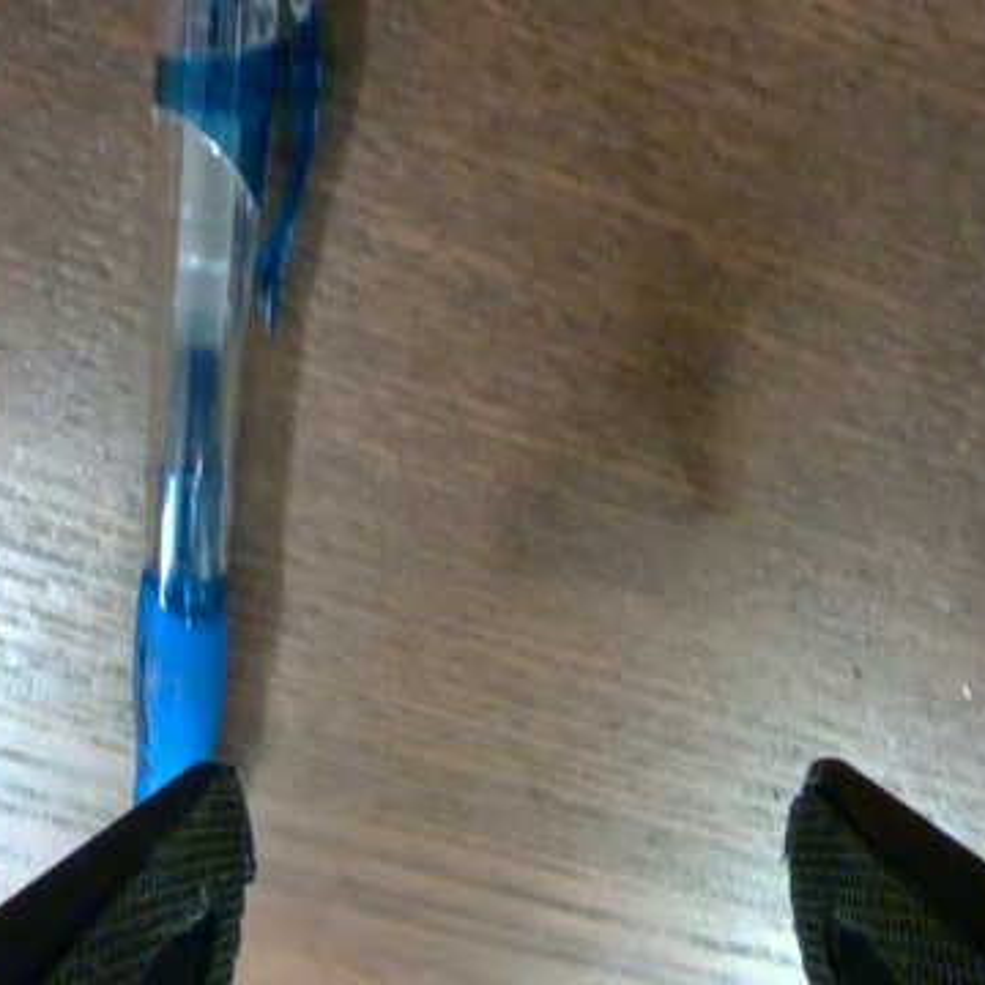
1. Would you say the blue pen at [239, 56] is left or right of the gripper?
Left.
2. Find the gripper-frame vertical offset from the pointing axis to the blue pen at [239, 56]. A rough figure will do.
7 cm up.
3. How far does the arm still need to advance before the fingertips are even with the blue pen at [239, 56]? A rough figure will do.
3 cm.
